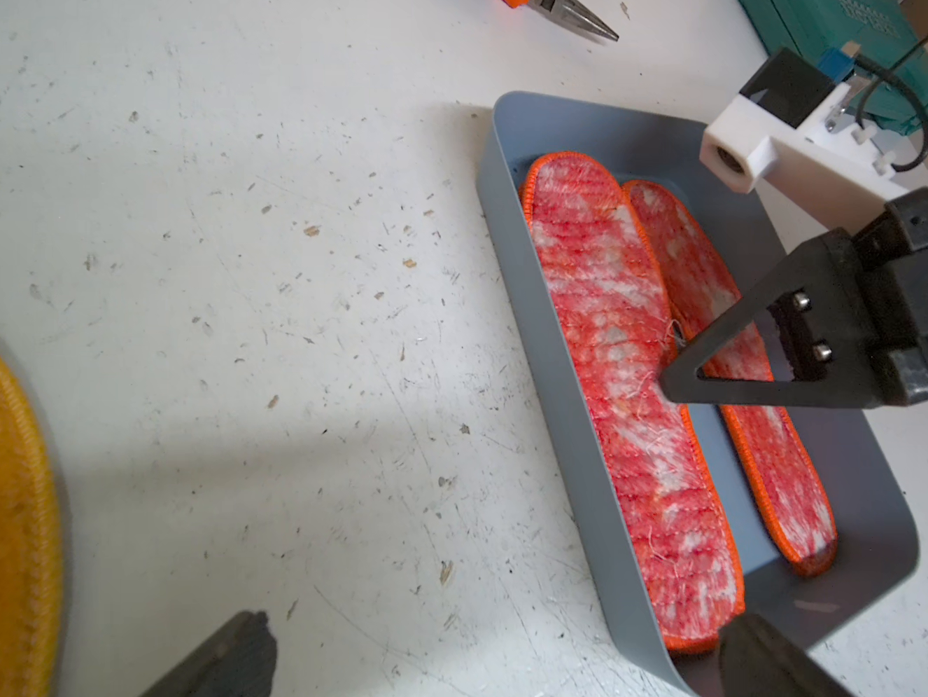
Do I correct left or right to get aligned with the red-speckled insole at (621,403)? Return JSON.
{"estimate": "right"}
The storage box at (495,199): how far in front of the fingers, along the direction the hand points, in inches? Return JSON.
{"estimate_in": 7.4}
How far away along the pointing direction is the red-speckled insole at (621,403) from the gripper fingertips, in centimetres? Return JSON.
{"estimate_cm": 12.6}
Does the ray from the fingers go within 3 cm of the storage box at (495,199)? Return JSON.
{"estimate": false}
